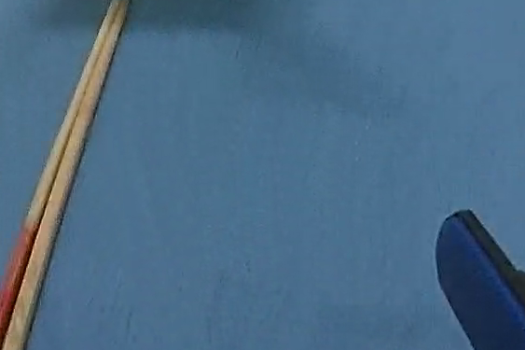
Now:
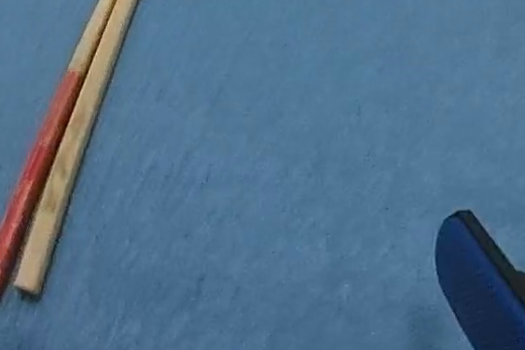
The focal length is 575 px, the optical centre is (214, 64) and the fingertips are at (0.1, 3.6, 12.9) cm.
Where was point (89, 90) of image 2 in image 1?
[41, 243]
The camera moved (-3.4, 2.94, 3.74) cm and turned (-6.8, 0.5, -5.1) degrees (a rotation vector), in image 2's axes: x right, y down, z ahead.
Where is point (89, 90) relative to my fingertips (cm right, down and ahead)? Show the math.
Same point in image 1: (41, 243)
Lens distortion: too large to triangulate
Estimated depth ≈ 17.2 cm
Right of the camera = (x − centre x) × depth / focal length = (89 − 214) × 17.2 / 575 = -3.7 cm
Down from the camera = (y − centre y) × depth / focal length = (90 − 64) × 17.2 / 575 = 0.8 cm
From the fingertips = (right, down, depth) − fingertips = (-3.7, 0.8, 17.2) − (0.1, 3.6, 12.9) = (-3.8, -2.8, 4.3) cm
Between the fingers? no
